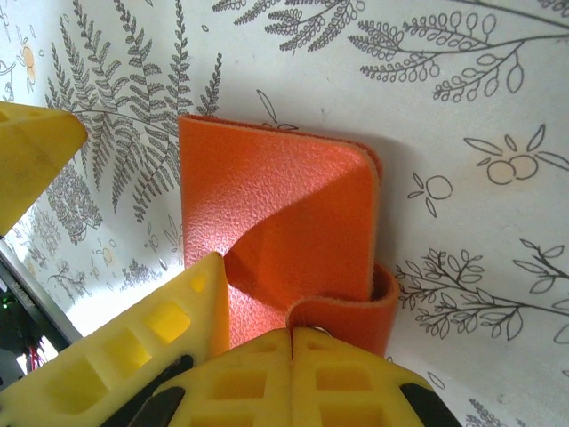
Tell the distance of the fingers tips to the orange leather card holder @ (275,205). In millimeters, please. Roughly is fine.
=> 39 mm, roughly.
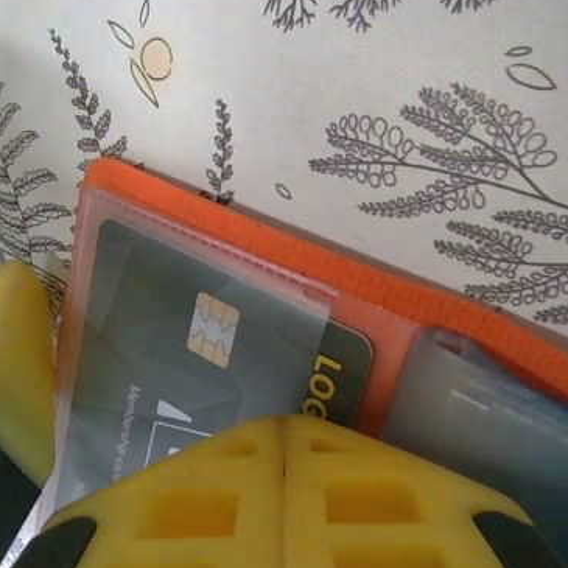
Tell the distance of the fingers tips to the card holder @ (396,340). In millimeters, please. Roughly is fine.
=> 25 mm, roughly.
